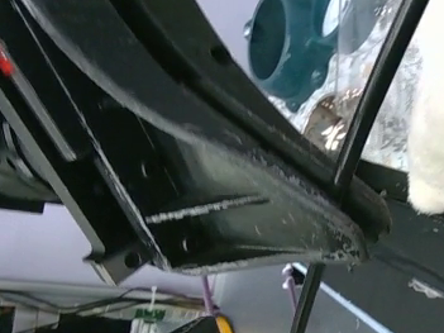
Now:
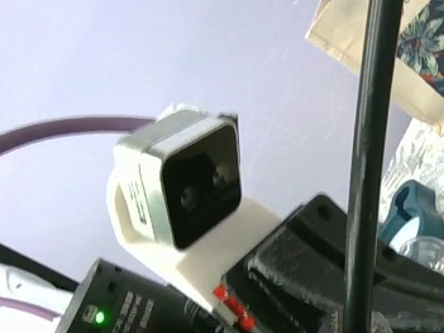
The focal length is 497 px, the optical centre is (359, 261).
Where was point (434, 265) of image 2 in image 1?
[380, 12]
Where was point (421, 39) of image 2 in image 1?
out of view
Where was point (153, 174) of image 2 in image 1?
out of view
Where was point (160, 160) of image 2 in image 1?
out of view
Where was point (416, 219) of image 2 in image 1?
out of view
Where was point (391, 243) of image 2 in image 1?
[329, 7]
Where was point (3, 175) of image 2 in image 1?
out of view
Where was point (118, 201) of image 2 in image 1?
out of view
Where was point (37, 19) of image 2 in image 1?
out of view
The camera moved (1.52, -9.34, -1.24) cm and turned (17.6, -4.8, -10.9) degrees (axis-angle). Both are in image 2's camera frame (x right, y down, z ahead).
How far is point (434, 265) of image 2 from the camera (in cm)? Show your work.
Same point in image 1: (380, 12)
Lens distortion: small
Without the rotation = (380, 12) rotated by (-17.6, 4.8, 10.9) degrees = (447, 191)
Shift in y = 191 - 265 = -74 px
Pixels from centre = 191 - 261 = -70 px
Depth = (focal length × move down - pixels from centre × move ahead) / shift = (497 × (-9.34) - (-70) × (-1.24)) / (-74) = (-4641.98 - 86.8) / (-74) = -4728.78 / (-74) = 63.9 cm
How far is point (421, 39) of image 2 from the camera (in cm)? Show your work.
Same point in image 1: out of view, so can't triangulate
Depth ≈ 67.5 cm
